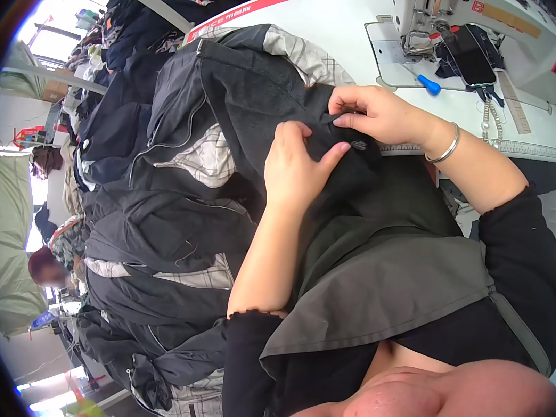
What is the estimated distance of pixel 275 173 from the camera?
0.278 meters

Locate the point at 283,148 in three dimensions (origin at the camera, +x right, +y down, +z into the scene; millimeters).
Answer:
(6, -77, 269)

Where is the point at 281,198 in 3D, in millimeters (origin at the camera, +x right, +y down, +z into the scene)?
(5, -13, 276)

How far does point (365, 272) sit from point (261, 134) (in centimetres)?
24.8

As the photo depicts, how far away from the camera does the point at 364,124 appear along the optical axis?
223 mm

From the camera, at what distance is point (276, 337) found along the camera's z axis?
0.671 ft

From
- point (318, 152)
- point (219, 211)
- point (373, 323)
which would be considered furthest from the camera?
point (219, 211)

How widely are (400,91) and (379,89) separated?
0.488 feet

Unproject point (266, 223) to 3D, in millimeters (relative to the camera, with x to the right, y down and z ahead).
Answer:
(-16, 22, 300)

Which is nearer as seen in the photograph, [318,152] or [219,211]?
[318,152]

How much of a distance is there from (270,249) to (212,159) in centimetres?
20.6

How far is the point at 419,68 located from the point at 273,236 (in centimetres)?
39.6

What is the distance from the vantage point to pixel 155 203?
0.415 metres

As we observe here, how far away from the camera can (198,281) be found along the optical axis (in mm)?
422

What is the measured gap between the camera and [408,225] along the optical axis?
341mm

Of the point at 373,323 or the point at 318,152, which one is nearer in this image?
the point at 373,323

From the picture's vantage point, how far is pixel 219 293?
1.365 ft

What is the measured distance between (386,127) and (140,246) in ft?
1.558

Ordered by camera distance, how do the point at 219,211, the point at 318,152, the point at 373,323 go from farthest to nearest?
the point at 219,211
the point at 318,152
the point at 373,323

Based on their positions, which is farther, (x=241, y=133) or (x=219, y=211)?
(x=219, y=211)

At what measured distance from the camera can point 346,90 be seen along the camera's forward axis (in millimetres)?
208

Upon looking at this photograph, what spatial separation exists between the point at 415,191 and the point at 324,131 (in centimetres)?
23.1

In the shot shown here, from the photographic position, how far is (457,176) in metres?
0.204
